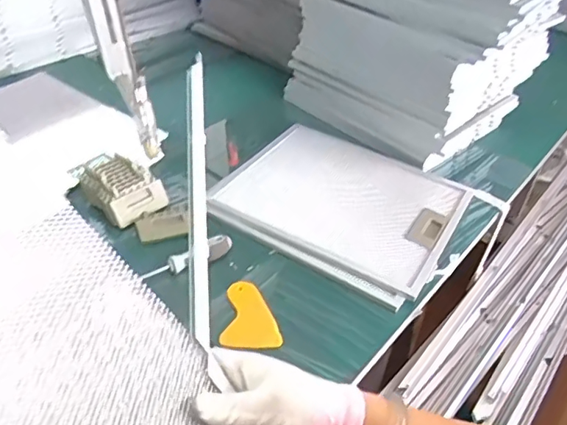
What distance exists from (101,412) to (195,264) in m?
0.13

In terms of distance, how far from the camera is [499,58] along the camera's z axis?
821 millimetres

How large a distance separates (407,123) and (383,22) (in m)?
0.17

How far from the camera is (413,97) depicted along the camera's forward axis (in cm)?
86.4

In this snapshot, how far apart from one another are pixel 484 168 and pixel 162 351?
2.554 ft

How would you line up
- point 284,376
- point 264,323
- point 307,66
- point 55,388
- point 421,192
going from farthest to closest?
point 307,66 → point 421,192 → point 264,323 → point 284,376 → point 55,388

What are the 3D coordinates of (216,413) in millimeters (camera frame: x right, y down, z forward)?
(-47, 142, 385)

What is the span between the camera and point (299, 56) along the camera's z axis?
102.7 centimetres

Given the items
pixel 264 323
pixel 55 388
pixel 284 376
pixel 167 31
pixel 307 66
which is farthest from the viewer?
pixel 167 31

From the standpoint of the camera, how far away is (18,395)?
1.127 ft

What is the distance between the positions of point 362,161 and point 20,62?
68.1 centimetres

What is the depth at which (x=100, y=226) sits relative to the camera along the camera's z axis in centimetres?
78.4

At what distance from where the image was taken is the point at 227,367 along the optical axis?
0.42 meters

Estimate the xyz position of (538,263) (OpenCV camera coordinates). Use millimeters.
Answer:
(466, 93, 988)

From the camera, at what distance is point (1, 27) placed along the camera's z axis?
3.306ft

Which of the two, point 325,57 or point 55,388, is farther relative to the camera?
point 325,57

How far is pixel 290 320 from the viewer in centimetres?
129.9

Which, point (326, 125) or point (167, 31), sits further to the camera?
point (167, 31)

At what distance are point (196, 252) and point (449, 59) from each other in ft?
1.74

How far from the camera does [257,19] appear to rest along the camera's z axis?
117.4 centimetres

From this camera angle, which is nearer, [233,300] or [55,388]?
[55,388]

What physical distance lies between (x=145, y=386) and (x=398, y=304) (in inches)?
15.23

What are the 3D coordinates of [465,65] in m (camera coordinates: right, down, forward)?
(0.260, -0.210, 0.778)
